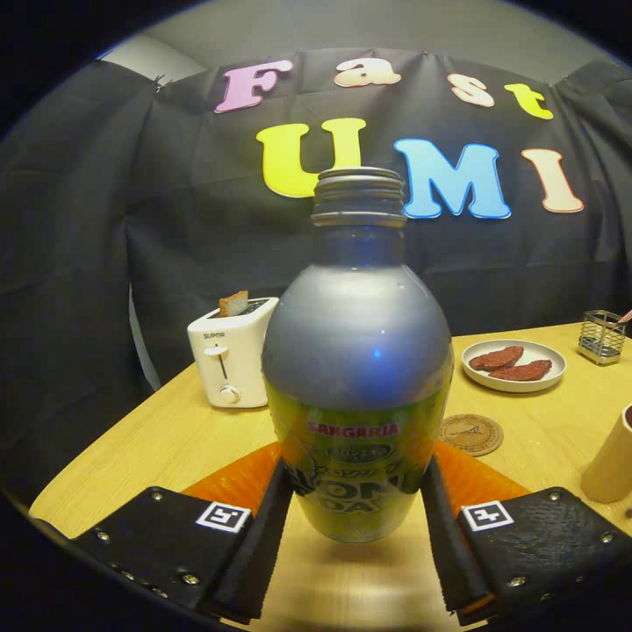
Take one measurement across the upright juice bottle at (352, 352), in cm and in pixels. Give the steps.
Actual span ≈ 5.9 cm
Endpoints: (265, 337), (452, 371)
Span in the image = √((452 − 265)² + (371 − 337)²) = 190 px
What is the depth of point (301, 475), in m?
0.098
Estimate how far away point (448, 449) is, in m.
0.124
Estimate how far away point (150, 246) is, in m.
0.689
